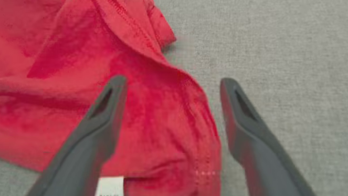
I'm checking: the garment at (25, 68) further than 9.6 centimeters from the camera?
yes
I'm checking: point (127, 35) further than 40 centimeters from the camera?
no
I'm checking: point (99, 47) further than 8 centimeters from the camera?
yes
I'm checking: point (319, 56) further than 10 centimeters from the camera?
yes
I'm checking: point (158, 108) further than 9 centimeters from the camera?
yes
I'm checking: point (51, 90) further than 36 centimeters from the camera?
no
